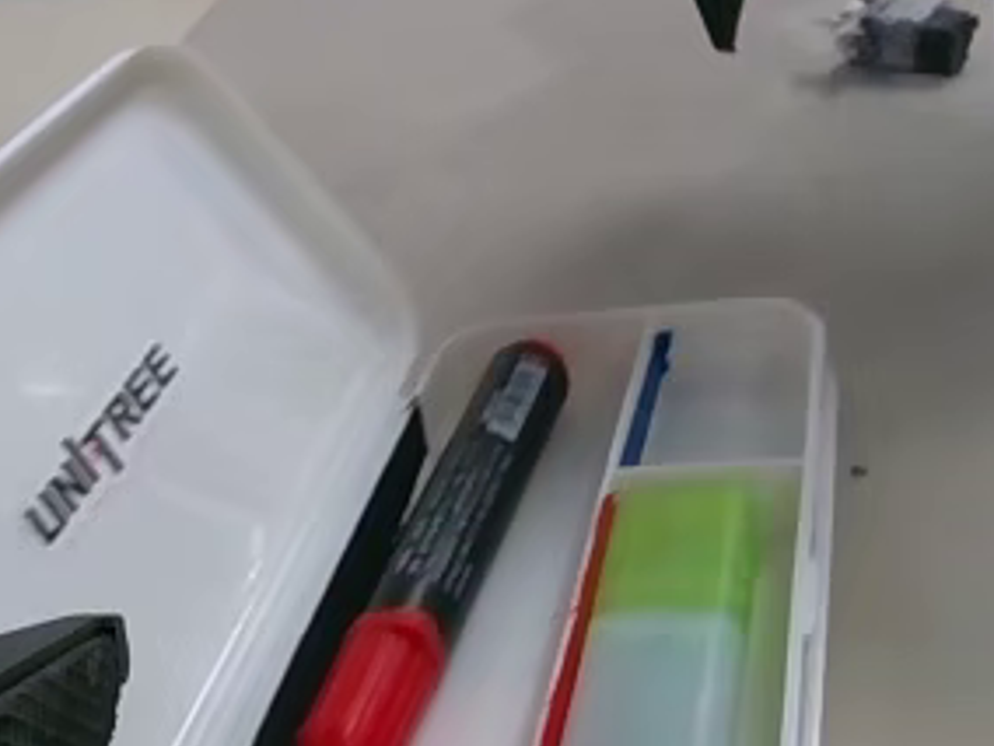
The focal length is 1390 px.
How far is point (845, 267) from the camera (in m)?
0.343
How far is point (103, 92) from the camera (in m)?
0.264
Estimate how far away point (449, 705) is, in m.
0.245
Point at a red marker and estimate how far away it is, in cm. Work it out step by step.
Position in the image: (390, 667)
Endpoints: (398, 554), (474, 591)
Size in pixels = √((474 − 398)² + (591 − 554)²) = 85 px
Real size ≈ 1.6 cm
Depth = focal length × real size ÷ size in pixels = 1390 × 1.6 ÷ 85 = 26.2 cm
